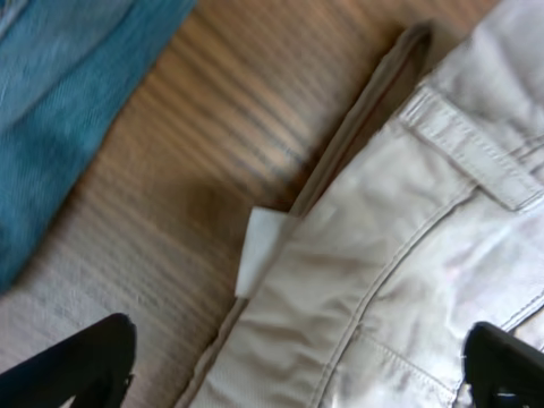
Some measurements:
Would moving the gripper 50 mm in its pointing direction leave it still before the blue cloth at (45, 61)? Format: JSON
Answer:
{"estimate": false}
